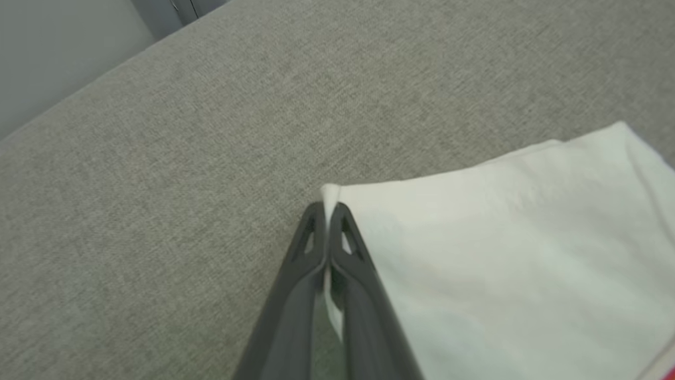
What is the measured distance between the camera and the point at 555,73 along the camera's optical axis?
0.488 ft

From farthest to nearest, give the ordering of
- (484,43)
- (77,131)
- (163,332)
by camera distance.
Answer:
(484,43) → (77,131) → (163,332)

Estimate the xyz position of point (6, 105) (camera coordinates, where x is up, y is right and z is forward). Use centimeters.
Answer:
(10.5, -41.1, 35.9)

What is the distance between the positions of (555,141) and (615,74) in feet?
0.172

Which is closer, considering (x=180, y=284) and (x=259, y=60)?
(x=180, y=284)

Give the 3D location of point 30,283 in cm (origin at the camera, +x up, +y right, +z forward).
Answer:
(-3.4, -11.0, 10.4)

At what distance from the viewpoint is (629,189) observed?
0.421 ft

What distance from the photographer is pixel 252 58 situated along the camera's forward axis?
14.6 centimetres

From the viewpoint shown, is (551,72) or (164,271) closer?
(164,271)

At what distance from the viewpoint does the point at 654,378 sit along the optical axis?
103 mm

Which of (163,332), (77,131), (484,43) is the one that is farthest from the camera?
(484,43)

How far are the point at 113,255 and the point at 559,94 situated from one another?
0.191 m

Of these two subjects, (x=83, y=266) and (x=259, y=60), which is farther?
(x=259, y=60)

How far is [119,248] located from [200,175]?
1.54 inches

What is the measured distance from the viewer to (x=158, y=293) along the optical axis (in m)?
0.105

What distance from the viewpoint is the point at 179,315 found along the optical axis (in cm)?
10.3

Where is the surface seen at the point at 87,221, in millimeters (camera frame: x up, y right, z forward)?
(-12, -94, 114)

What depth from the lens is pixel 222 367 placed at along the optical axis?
9.9 centimetres

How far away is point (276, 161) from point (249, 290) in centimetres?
4.9

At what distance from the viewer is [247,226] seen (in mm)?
116

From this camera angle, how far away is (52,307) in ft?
0.334

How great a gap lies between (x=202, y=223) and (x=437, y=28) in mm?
138

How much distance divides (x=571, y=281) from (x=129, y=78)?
197 millimetres
